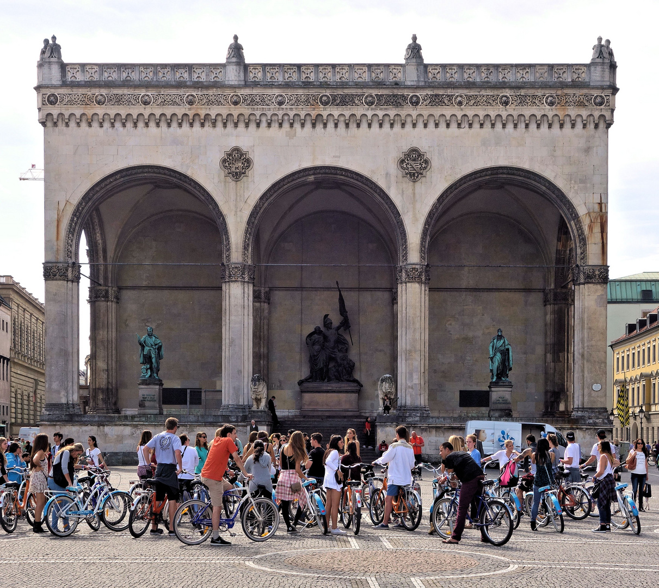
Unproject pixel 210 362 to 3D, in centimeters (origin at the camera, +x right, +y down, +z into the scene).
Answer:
(-493, 284, 4131)

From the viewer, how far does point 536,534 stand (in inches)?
648

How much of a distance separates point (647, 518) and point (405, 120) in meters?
19.2

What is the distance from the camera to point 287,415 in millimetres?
40594

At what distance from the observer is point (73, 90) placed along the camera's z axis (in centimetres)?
3522

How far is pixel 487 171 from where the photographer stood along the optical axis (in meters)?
35.1

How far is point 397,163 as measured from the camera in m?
35.0

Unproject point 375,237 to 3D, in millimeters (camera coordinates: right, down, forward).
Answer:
(1928, -2399, 41938)

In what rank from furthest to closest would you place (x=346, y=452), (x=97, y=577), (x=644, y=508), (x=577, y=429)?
(x=577, y=429) > (x=644, y=508) > (x=346, y=452) > (x=97, y=577)

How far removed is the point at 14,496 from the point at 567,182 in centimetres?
2365

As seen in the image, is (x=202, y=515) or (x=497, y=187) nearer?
(x=202, y=515)

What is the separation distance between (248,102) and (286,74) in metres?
1.69

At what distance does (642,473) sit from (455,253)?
73.7ft

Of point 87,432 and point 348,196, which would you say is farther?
point 348,196

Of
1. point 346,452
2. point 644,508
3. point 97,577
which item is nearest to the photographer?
point 97,577

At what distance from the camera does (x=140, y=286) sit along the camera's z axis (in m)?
41.5

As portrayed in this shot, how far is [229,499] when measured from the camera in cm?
1608

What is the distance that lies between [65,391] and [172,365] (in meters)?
7.17

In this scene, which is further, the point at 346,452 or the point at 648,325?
the point at 648,325

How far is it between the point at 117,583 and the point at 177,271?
31021 mm

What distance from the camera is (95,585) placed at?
11172mm

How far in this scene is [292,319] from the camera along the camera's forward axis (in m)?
41.8

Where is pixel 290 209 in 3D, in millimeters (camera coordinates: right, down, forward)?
(-1594, -3420, 40438)
